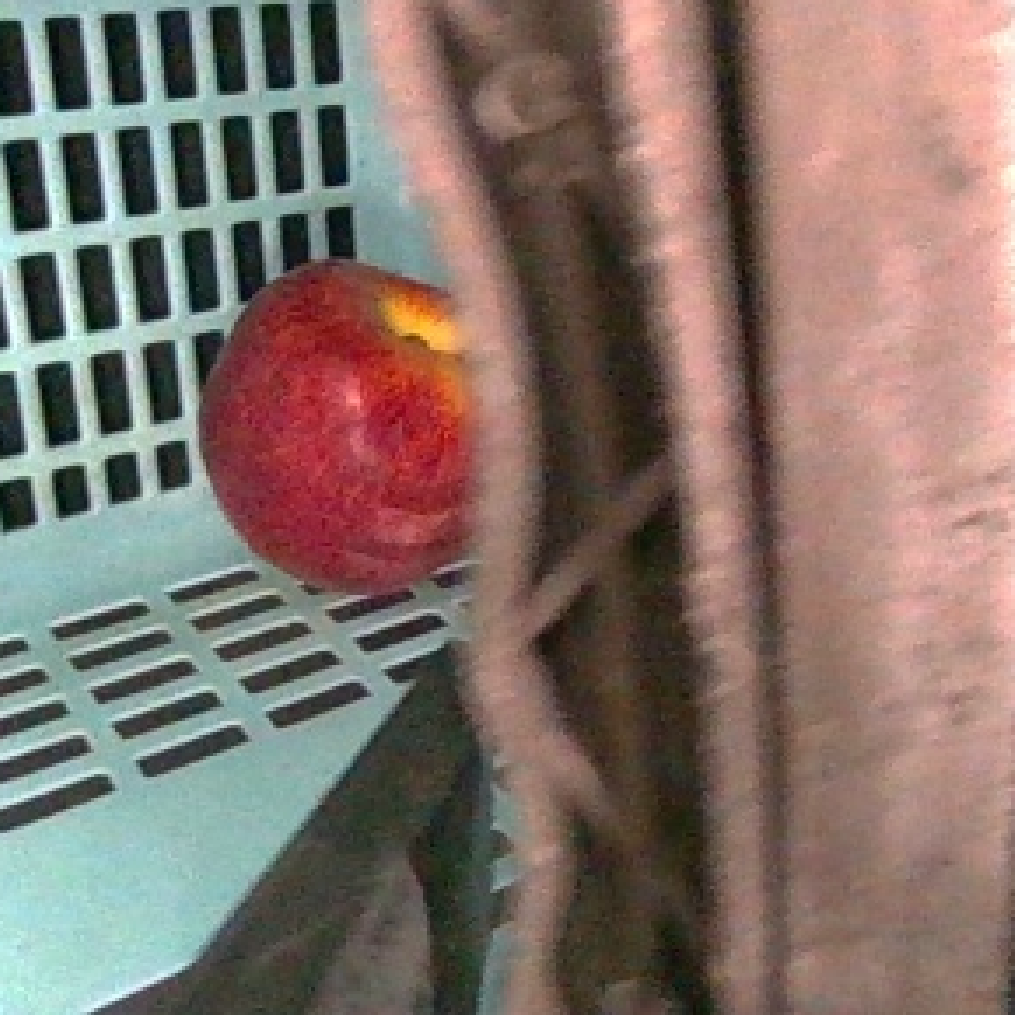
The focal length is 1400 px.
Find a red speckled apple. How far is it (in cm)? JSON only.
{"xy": [341, 428], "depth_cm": 32.5}
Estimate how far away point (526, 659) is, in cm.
7.4
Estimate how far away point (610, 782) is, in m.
0.08
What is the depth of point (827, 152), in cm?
6.8
